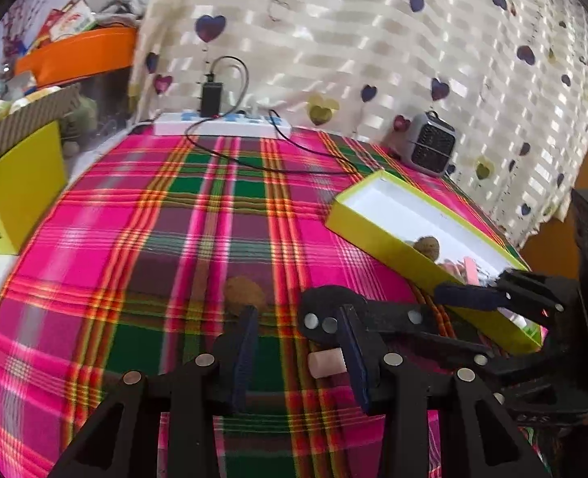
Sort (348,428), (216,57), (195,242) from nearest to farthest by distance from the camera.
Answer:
1. (348,428)
2. (195,242)
3. (216,57)

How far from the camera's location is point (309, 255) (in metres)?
0.221

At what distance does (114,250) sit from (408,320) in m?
0.242

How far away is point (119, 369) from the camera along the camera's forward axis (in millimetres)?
110

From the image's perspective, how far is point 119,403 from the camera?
0.049m

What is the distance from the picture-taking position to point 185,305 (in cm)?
15.7

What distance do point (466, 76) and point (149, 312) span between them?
753 mm

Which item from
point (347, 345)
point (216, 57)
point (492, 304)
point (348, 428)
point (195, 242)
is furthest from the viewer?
point (216, 57)

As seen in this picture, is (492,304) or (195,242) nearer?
(492,304)

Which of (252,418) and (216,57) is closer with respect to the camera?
(252,418)

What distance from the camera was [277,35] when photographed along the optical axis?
37.9 cm

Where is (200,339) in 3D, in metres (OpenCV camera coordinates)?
(-0.060, 0.063, 0.142)

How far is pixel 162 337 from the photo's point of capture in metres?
0.135

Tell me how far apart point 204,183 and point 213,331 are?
18.8cm

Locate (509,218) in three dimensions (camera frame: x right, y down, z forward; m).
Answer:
(0.833, -0.092, 0.698)

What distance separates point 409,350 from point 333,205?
148 mm

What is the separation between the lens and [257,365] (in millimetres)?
138

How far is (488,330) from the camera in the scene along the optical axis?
0.593ft

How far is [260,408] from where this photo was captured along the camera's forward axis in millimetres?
117

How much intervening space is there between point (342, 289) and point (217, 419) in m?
0.111

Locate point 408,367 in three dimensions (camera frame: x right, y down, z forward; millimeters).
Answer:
(38, 43, 69)

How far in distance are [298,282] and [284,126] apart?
343mm

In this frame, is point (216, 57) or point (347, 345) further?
point (216, 57)
